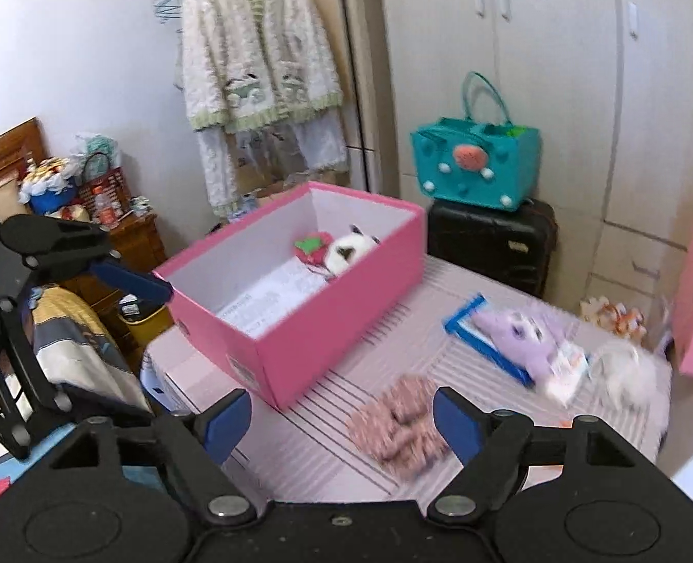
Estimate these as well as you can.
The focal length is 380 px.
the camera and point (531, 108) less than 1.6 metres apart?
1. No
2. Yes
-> 2
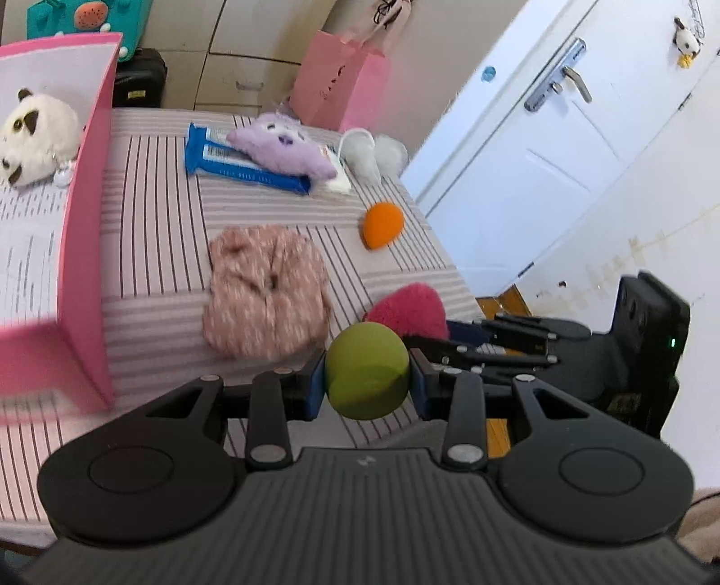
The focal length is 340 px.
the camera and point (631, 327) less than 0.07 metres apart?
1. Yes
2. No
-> 2
